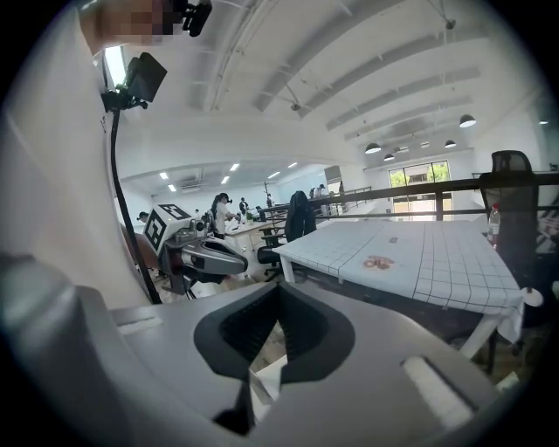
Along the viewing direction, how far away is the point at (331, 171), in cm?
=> 485.6 centimetres.
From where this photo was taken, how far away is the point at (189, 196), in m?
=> I'd say 4.507 metres.
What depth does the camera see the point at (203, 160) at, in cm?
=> Estimated at 247.0 centimetres.
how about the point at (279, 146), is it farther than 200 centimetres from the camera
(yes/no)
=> Yes
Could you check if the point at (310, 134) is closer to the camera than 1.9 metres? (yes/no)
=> No
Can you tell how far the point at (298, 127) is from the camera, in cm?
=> Somewhere near 357.6 centimetres.
